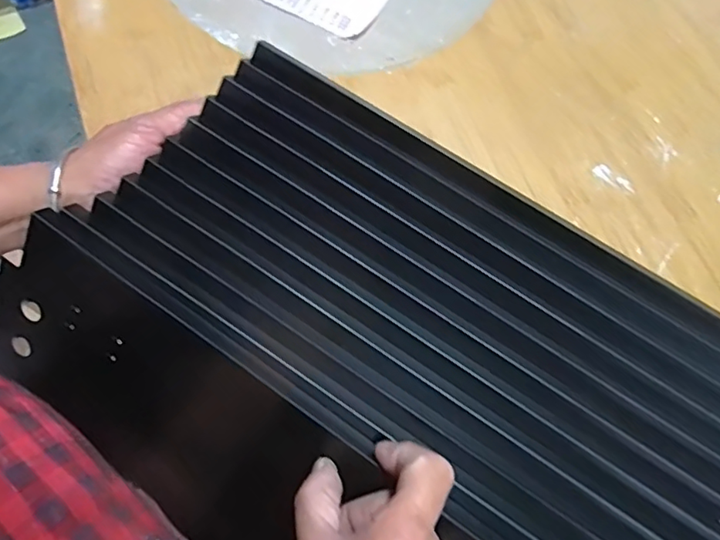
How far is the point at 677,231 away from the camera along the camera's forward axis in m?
0.474

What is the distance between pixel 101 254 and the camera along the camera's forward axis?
31.0 centimetres

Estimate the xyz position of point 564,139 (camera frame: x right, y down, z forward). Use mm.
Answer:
(181, -118, 491)

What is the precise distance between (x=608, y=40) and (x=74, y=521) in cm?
56.9

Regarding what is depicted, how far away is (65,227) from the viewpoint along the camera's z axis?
0.983 feet

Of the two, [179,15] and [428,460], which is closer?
[428,460]

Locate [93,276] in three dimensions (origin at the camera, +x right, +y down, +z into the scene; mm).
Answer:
(-176, 4, 339)

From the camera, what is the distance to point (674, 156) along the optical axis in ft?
1.630

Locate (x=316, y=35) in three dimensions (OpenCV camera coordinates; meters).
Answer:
(-0.043, -0.223, 0.497)

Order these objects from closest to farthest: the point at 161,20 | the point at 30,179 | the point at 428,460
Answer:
the point at 428,460
the point at 30,179
the point at 161,20

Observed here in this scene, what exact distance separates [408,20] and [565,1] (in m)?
0.158

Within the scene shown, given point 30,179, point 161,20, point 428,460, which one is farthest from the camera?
point 161,20

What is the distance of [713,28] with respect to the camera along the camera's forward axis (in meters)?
0.539

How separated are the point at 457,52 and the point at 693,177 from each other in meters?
0.235

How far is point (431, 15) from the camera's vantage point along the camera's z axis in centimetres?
52.2

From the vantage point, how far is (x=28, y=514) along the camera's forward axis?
0.562ft

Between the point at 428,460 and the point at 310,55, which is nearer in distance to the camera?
the point at 428,460

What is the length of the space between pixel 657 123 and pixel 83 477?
529 millimetres

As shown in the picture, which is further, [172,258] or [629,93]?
[629,93]

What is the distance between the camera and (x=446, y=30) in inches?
20.35

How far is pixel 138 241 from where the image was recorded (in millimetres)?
315

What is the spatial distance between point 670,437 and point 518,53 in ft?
1.176

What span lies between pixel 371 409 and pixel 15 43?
1.525m
